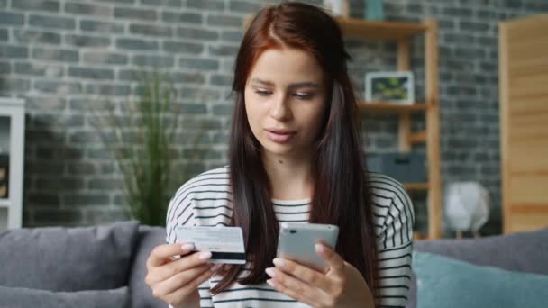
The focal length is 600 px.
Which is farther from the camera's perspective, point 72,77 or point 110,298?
point 72,77

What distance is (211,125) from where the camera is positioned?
3508 millimetres

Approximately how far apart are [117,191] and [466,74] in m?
2.42

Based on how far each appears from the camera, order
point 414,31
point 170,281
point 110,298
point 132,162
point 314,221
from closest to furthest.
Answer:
1. point 170,281
2. point 314,221
3. point 110,298
4. point 132,162
5. point 414,31

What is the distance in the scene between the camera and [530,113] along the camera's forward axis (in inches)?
139

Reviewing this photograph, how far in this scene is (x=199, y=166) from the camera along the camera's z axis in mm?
3459

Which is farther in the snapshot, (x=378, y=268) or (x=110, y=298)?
(x=110, y=298)

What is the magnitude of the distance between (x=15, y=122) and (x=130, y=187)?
2.09 ft

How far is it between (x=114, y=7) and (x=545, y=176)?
2.66 meters

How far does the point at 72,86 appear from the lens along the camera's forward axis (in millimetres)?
3268

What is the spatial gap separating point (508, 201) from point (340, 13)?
152 cm

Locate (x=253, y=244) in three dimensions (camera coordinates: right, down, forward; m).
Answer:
(-0.04, 0.19, 1.27)

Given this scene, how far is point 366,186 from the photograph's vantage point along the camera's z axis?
1.33m

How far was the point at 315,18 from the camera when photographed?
4.06 feet

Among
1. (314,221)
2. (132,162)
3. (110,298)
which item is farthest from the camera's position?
(132,162)

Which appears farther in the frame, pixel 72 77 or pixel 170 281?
pixel 72 77

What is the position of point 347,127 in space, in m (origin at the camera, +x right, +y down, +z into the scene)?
(0.16, -0.06, 1.29)

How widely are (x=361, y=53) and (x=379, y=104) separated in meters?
0.48

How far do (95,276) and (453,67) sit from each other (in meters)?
3.02

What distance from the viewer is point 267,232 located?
1.27 metres

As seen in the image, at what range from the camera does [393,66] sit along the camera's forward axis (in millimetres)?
3896

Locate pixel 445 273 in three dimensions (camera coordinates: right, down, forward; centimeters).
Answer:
(49, 34, 171)

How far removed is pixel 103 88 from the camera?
3318 mm
